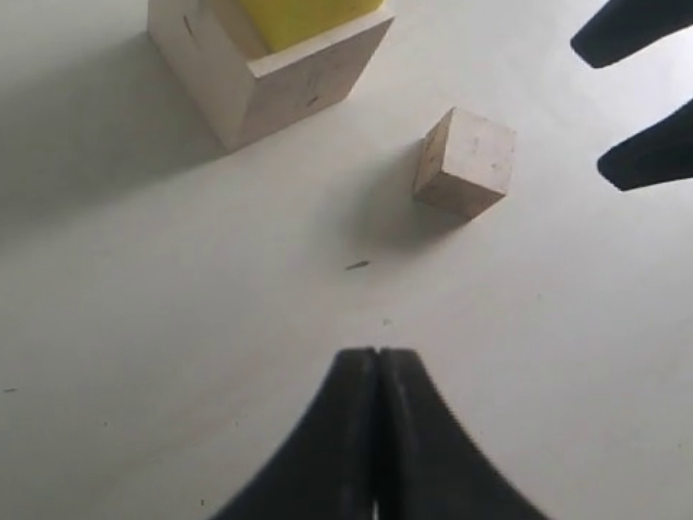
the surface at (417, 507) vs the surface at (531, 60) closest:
surface at (417, 507)
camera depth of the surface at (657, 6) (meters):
0.26
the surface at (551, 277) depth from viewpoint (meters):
0.40
